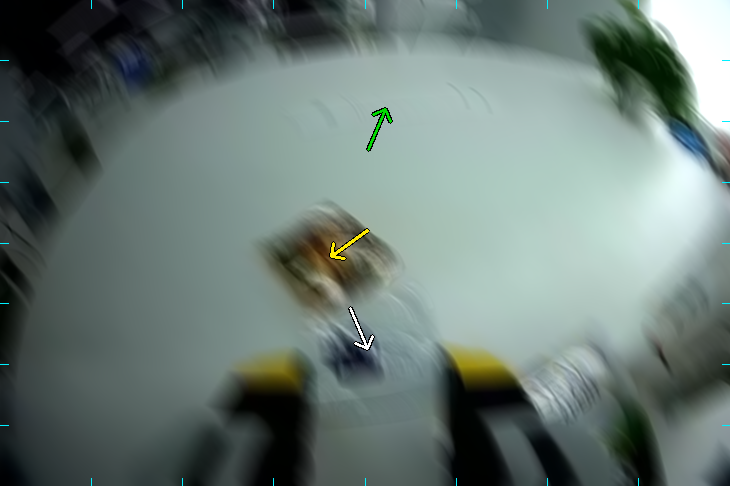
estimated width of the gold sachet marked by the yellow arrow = 5.9 centimetres
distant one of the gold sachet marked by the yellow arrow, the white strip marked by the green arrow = the white strip
